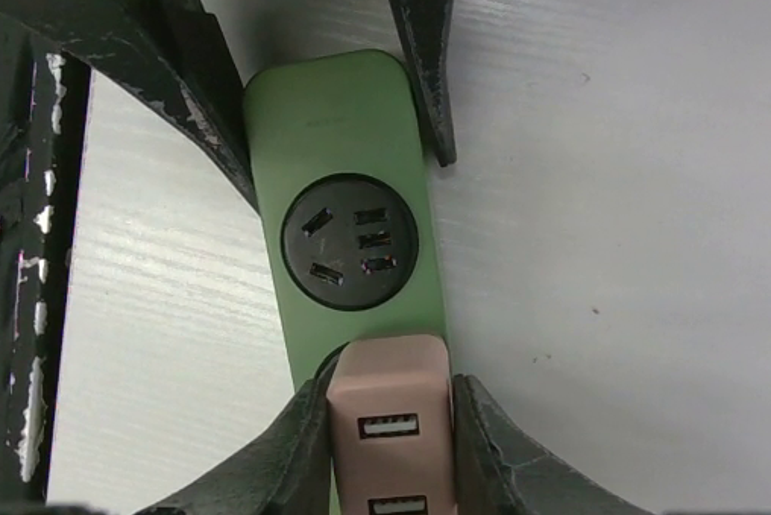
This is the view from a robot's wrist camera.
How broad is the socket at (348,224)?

3.6cm

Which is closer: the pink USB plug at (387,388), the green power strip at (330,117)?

The pink USB plug

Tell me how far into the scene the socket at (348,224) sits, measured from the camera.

17.3cm

